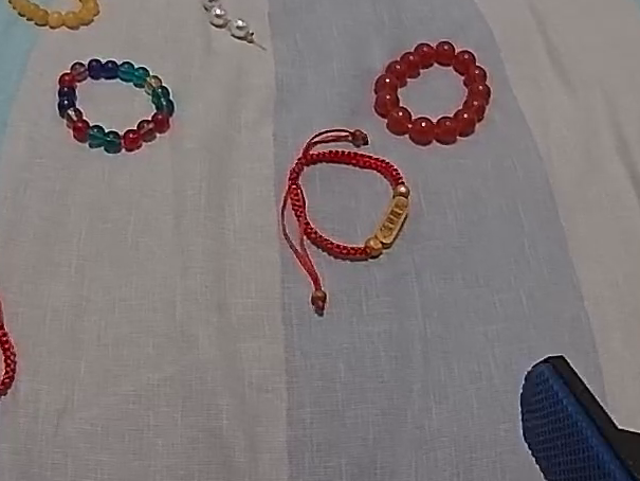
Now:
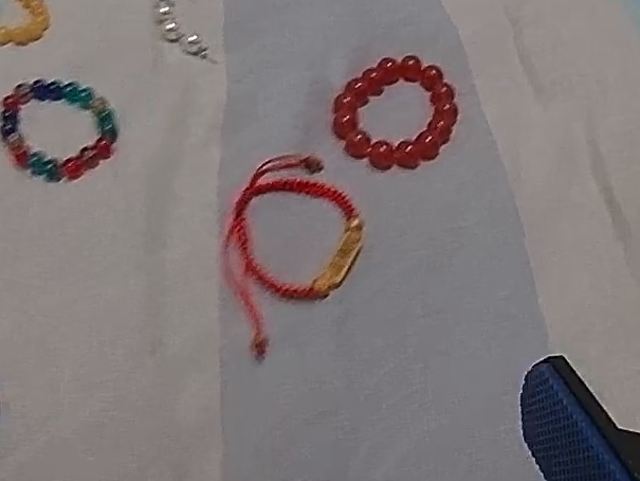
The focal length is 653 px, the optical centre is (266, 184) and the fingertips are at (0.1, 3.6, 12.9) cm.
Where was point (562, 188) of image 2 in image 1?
[590, 167]
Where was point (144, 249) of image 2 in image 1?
[204, 216]
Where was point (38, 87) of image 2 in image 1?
[94, 66]
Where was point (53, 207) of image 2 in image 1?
[113, 176]
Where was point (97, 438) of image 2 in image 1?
[164, 392]
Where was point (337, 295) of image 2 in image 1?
[389, 255]
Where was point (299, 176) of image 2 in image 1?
[348, 148]
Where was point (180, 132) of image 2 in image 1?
[233, 111]
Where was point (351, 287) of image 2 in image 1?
[401, 248]
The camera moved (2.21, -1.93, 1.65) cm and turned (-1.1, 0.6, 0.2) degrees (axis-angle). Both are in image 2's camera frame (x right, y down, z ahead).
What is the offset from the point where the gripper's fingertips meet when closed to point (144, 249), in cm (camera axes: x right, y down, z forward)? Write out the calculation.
In image 1: (204, 216)
Lens distortion: small
With the camera's turn undone = (204, 216) rotated by (1.1, -0.6, -0.2) degrees = (197, 204)
Shift in x = 197 - 144 = 53 px
Pixels from centre = 197 - 266 = -69 px
Depth = (focal length * move right - pixels from centre * move ahead) / shift = (653 * 2.21 - (-69) * 1.65) / 53 = (1443.13 - (-113.85)) / 53 = 1556.98 / 53 = 29.4 cm
Right of the camera = (x - centre x) * depth / focal length = (144 - 266) * 29.4 / 653 = -5.5 cm
Down from the camera = (y - centre y) * depth / focal length = (249 - 184) * 29.4 / 653 = 2.9 cm
Offset = (right, down, depth) - fingertips = (-5.5, 2.9, 29.4) - (0.1, 3.6, 12.9) = (-5.6, -0.7, 16.5) cm
Would the fingertips close on that exact spot? no
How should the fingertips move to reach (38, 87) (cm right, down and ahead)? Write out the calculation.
In image 1: (94, 66)
Lens distortion: too large to triangulate
Depth ≈ 33.1 cm
Right of the camera ≈ -12.1 cm
Down from the camera ≈ -5.2 cm
Offset = (right, down, depth) - fingertips = (-12.1, -5.2, 33.1) - (0.1, 3.6, 12.9) = (-12.2, -8.8, 20.2) cm
Would the fingertips close on that exact spot? no
